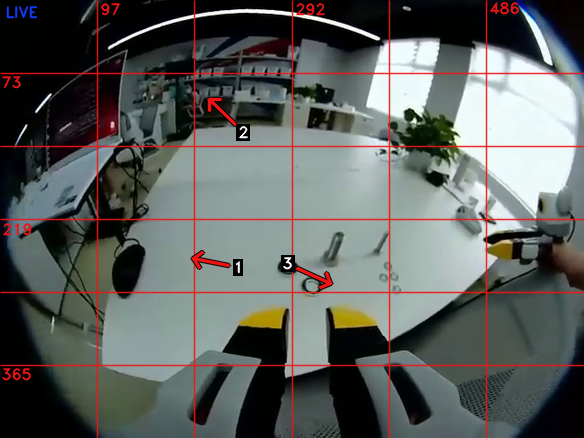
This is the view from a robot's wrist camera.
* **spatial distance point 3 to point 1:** 0.250 m
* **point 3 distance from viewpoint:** 0.318 m
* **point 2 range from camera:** 3.842 m
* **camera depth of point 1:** 0.306 m
